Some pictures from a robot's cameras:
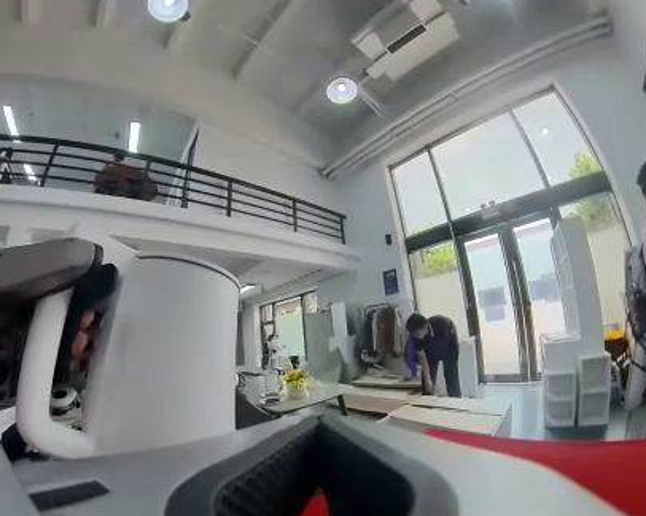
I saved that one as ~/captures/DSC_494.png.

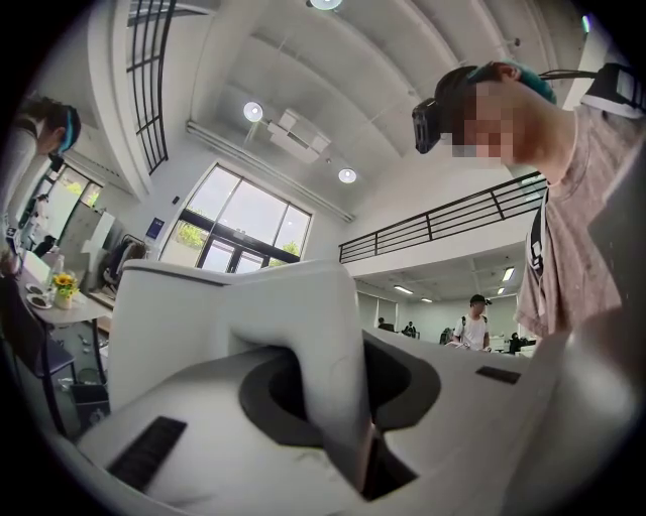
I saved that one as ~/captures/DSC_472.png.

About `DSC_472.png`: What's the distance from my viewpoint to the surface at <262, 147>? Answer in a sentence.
The surface at <262, 147> appears at a camera distance of 11.5 feet.

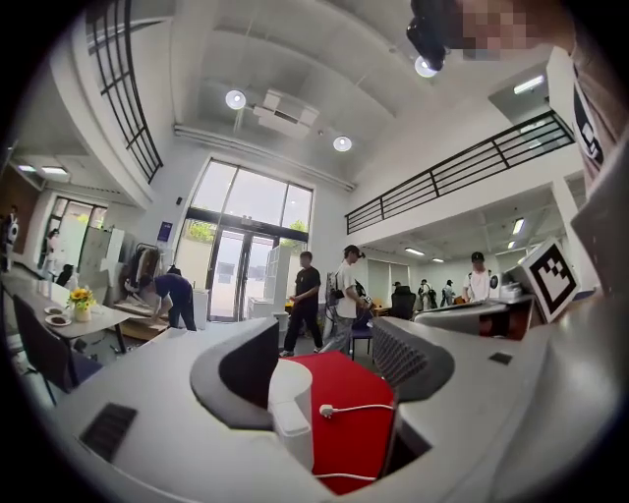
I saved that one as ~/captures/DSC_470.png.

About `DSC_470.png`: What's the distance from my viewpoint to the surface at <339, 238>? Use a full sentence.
The distance from the camera to the surface at <339, 238> comes out to 15.0 feet.

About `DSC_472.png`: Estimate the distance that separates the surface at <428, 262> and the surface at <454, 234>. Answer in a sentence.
The estimated distance from the surface at <454, 234> to the surface at <428, 262> is 2.4 feet.

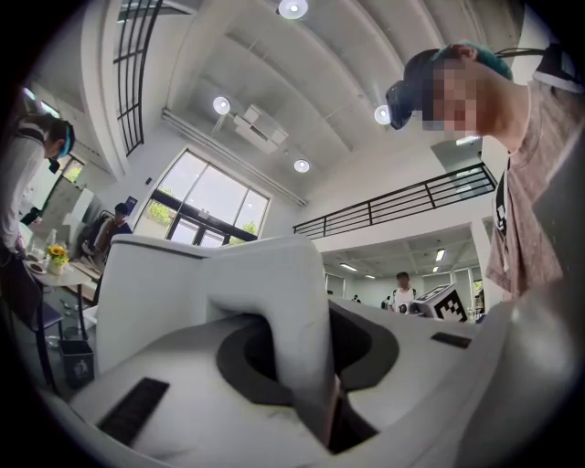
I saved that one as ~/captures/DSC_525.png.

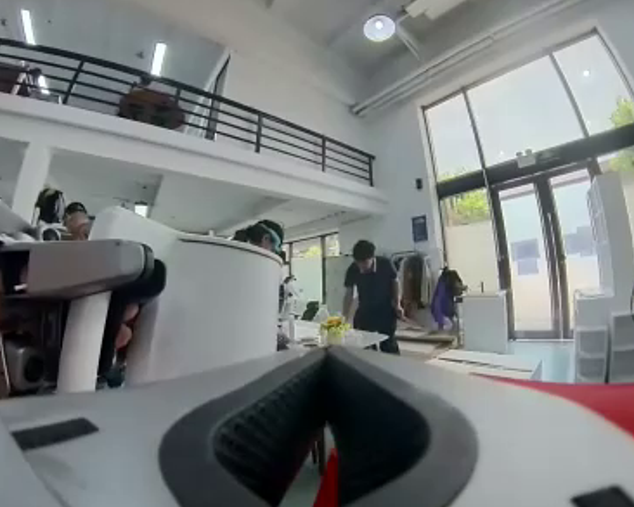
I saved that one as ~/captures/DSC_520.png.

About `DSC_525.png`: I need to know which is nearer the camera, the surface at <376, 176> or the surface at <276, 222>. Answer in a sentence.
Weighing the surface at <376, 176> against the surface at <276, 222> for camera distance, the nearer is the surface at <376, 176>.

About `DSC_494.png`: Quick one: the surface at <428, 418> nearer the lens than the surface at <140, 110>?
yep

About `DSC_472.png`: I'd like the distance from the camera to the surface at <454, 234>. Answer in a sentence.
The camera sees the surface at <454, 234> at a depth of 7.9 feet.

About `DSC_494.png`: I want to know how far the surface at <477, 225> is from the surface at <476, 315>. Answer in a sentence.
The direct distance between the surface at <477, 225> and the surface at <476, 315> works out to 4.4 feet.

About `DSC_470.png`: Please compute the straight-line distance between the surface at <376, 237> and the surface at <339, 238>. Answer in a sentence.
Measured in 3D, the distance from the surface at <376, 237> to the surface at <339, 238> is 4.2 feet.

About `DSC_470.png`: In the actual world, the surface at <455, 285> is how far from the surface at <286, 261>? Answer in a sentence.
The real-world distance between the surface at <455, 285> and the surface at <286, 261> is approximately 18.7 feet.

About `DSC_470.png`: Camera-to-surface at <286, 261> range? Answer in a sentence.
The surface at <286, 261> appears at a camera distance of 9.2 feet.

